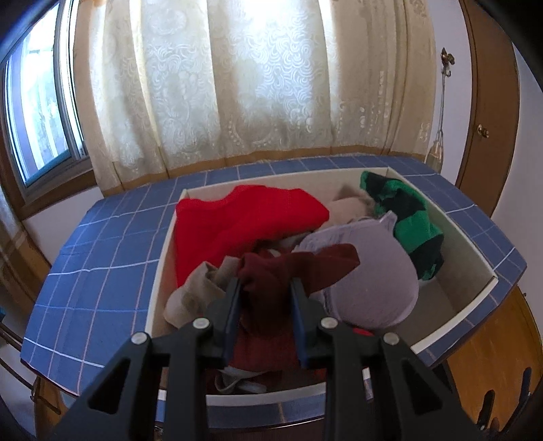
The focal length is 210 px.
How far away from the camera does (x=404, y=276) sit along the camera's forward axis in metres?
0.152

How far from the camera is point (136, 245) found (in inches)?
13.47

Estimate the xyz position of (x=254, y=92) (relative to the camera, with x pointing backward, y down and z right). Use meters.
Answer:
(-0.433, -0.346, -0.028)

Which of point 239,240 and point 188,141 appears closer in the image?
point 239,240

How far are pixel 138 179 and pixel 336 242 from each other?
611mm

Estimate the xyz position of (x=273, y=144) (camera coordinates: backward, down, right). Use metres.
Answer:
(-0.540, -0.244, 0.021)

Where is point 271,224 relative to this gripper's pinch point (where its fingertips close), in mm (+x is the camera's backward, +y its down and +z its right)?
(-71, -42, 6)

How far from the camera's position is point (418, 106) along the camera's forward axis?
0.445 metres

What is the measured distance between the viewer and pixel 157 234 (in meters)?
0.362

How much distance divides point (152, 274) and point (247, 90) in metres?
0.459

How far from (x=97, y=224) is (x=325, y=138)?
67.9cm

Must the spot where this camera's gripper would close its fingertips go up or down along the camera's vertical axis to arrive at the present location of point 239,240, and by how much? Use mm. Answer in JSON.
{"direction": "up", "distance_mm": 27}

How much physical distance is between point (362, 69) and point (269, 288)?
0.592 m

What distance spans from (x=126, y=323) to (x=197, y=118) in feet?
1.571

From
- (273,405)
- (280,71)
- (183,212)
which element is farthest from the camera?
(280,71)

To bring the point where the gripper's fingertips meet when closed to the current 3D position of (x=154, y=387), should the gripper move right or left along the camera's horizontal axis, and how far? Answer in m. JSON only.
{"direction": "left", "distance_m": 0.039}

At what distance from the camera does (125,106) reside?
1.232 ft

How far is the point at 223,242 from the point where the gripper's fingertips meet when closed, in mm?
83

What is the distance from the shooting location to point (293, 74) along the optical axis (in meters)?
0.400

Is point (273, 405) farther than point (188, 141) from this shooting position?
No

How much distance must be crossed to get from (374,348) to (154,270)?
1.044 ft

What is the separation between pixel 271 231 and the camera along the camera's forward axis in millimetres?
197

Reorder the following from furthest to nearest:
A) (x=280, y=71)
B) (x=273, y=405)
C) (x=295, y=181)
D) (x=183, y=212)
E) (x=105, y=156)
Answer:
(x=105, y=156) > (x=280, y=71) > (x=295, y=181) > (x=183, y=212) > (x=273, y=405)

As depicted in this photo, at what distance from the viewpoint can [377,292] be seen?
0.500ft

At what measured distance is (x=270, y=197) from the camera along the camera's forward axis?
0.815ft

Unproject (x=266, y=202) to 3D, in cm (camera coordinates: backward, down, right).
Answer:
(-23.9, -3.4, 0.1)
